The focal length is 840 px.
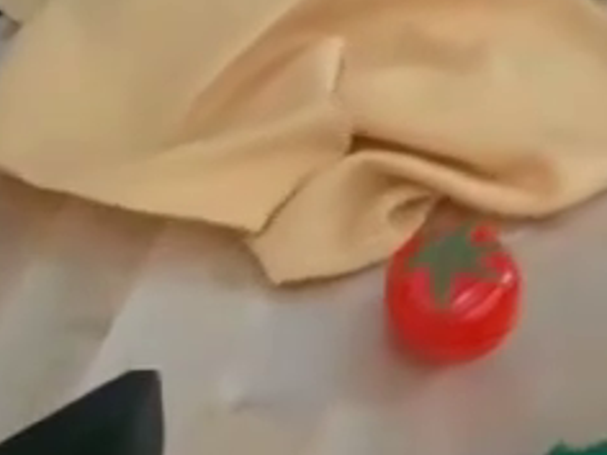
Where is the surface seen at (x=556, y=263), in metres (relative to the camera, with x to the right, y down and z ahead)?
(0.120, 0.017, 0.389)

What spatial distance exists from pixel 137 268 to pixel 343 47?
169mm

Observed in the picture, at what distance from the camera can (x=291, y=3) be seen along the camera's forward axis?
1.426ft

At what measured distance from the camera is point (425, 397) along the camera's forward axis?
0.326 m

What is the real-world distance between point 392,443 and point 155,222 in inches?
5.71

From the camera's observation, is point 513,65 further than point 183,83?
Yes

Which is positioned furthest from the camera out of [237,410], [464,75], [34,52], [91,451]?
[464,75]

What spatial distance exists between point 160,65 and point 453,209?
156mm

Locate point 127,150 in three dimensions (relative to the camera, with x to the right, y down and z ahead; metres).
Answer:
(-0.075, -0.033, 0.373)

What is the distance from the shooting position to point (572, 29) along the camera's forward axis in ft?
1.677

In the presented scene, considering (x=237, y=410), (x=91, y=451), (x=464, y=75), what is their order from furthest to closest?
(x=464, y=75), (x=237, y=410), (x=91, y=451)

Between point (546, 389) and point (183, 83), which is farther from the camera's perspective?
point (183, 83)

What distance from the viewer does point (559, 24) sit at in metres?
0.511

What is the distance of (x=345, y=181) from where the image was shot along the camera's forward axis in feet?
1.235

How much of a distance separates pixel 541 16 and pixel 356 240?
22.9 cm

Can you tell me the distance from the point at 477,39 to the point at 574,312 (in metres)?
0.193

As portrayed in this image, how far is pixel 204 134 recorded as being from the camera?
0.387 meters

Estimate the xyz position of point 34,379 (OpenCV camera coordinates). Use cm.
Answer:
(-9.8, 5.6, 31.4)

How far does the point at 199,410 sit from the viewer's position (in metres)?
0.312

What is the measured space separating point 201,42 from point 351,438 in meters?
0.212

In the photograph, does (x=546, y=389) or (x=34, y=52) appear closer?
(x=546, y=389)

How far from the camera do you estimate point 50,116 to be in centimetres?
38.0

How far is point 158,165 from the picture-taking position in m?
0.363
